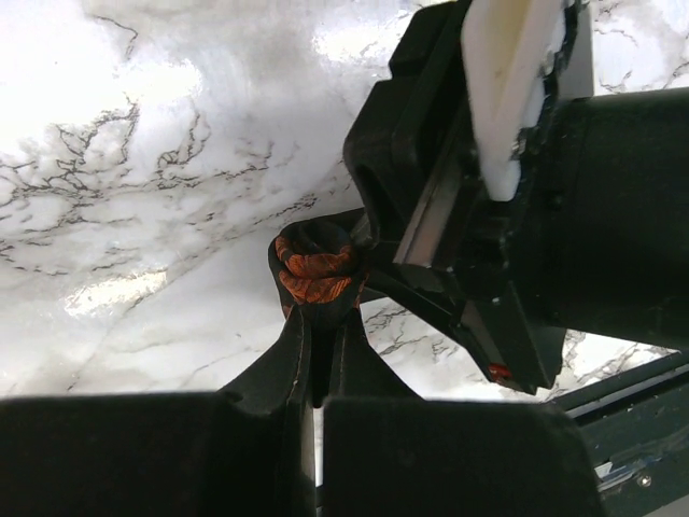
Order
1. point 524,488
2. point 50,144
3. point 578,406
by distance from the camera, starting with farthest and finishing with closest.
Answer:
point 578,406 → point 50,144 → point 524,488

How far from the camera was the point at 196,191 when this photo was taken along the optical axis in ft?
0.602

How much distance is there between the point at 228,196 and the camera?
0.617ft

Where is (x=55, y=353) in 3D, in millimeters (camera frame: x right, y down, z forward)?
(-132, 41, 188)

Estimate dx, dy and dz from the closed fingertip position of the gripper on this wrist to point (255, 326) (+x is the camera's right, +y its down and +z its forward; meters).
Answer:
(-0.039, 0.013, 0.062)

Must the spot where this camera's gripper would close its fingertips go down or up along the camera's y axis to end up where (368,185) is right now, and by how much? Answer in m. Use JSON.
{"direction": "up", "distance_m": 0.035}

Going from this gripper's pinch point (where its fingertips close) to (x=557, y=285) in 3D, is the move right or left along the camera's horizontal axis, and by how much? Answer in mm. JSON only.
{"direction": "right", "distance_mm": 51}

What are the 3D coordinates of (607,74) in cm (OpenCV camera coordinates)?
(13.8, -10.0, 22.2)

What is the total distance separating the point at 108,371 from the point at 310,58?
0.170m

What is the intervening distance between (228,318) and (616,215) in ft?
0.561

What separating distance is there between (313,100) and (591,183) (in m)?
0.134

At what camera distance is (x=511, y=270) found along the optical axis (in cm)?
7.1

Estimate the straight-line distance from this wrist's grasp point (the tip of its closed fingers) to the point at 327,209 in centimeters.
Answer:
7.0

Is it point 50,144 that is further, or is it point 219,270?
point 219,270

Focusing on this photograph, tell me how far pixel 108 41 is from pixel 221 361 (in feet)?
0.480

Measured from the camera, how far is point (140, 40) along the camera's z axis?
0.161 m

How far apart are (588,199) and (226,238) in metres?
0.152

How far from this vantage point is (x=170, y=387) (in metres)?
0.209

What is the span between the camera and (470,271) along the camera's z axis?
69 millimetres

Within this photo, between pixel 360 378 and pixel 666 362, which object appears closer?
pixel 360 378

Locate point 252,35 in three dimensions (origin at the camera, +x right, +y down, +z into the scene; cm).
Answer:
(-3.9, -9.3, 17.1)

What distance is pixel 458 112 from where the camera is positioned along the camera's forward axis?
0.083m

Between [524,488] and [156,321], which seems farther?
[156,321]

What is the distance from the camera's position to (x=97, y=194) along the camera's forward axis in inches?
6.81

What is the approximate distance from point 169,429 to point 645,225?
8.3 cm

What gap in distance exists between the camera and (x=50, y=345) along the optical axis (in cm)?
18.6

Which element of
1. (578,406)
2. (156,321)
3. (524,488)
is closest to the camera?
(524,488)
